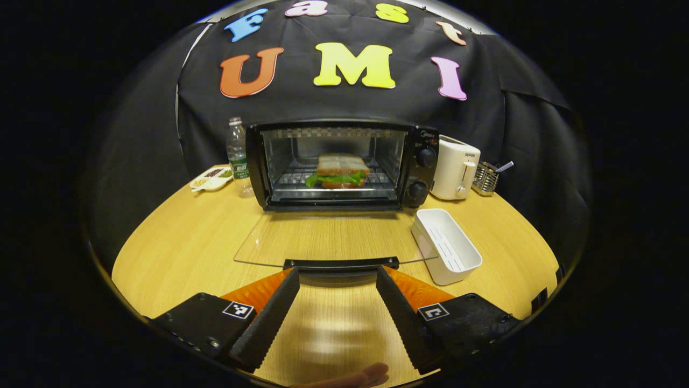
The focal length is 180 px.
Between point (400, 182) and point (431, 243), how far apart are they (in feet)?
0.45

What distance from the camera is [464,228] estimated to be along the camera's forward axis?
278mm

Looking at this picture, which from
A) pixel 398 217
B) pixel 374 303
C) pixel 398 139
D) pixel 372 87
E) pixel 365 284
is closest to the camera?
pixel 374 303

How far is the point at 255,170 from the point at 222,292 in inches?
8.75

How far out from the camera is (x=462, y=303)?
0.06 m

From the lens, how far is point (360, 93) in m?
0.55

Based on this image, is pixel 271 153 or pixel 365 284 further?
pixel 271 153

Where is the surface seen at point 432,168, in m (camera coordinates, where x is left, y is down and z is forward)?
(-0.157, -0.058, 0.266)

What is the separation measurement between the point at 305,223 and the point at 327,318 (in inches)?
7.43

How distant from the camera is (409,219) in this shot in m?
0.31

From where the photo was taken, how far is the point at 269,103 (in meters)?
0.54

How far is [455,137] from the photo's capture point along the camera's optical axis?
0.62m

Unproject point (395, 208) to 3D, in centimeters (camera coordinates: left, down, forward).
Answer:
(-10.0, 2.4, 31.1)

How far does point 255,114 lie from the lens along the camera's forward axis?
55.3 cm

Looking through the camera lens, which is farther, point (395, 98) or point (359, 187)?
point (395, 98)

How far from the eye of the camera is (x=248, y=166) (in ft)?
0.83

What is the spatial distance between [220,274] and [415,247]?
0.30 metres

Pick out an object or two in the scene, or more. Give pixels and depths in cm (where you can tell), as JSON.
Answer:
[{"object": "divided snack dish", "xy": [211, 179], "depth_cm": 41.7}, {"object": "wooden table", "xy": [177, 237]}, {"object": "black electric oven", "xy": [339, 164], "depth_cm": 31.7}, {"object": "wire holder", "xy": [485, 178]}, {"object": "water bottle", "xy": [237, 156]}, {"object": "white toaster", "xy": [455, 167], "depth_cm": 31.1}]
